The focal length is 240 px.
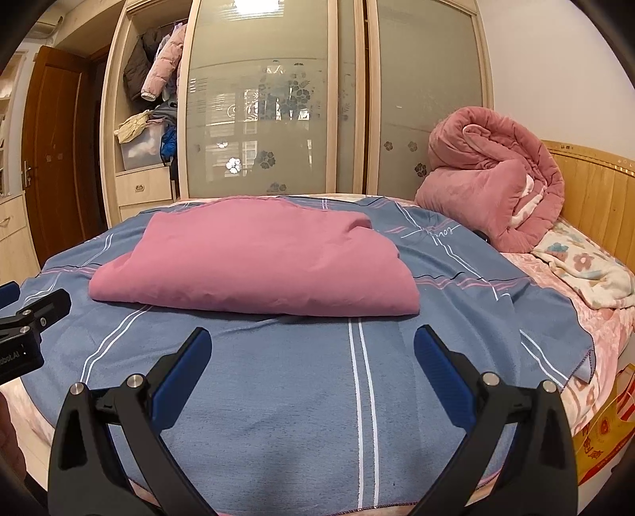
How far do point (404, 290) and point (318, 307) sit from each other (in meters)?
0.115

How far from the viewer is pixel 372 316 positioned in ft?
1.033

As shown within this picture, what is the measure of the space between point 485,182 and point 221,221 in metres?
0.798

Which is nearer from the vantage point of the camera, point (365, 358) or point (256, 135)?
point (365, 358)

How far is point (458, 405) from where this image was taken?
63mm

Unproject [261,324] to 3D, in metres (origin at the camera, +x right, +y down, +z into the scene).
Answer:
(-0.065, 0.080, 0.291)

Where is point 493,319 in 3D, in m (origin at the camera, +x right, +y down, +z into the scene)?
(0.244, 0.082, 0.258)

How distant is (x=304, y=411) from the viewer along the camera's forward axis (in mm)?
189

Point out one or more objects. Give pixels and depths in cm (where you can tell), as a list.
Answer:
- floral blanket [587,270]
- rolled pink quilt [495,178]: 61.9 cm
- wooden headboard [595,190]

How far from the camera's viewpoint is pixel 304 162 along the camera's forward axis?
1.152 metres

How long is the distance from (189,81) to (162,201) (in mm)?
693

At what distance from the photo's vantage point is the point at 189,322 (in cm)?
27.9

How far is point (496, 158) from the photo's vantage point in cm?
66.1

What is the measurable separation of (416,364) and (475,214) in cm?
62.5

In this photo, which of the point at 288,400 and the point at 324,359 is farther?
the point at 324,359

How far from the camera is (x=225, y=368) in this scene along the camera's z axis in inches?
8.82

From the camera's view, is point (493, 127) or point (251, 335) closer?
point (251, 335)

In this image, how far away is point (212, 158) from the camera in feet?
3.573
